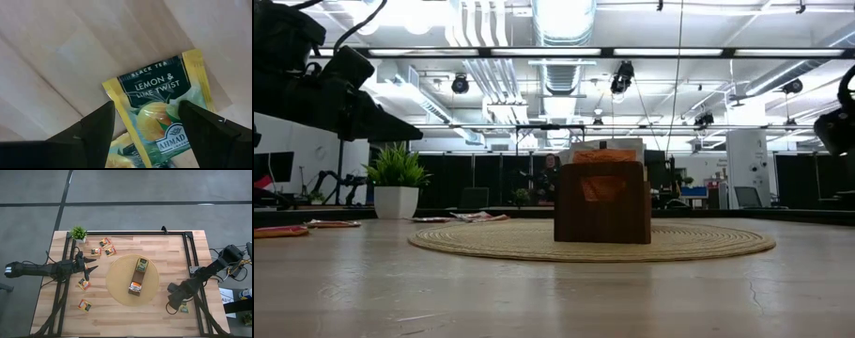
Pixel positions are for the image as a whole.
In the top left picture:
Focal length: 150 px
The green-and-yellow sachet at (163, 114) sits 9 mm from the gripper's fingertips.
